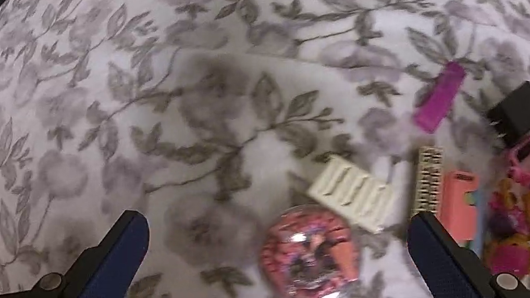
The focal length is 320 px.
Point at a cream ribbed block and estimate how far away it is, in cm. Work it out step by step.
Location: (353, 195)
Opposite edges: (318, 174), (391, 215)
Apparent size = sqrt((391 - 318)^2 + (215 - 174)^2) = 84 px
Real size ≈ 5.2 cm
Distance from the camera = focal length * real size / apparent size = 320 * 5.2 / 84 = 19.8 cm
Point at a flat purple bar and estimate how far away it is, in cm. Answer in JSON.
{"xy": [440, 103], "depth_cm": 25.2}
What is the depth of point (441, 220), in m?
0.20
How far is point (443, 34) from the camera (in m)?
0.29
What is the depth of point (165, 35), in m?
0.31
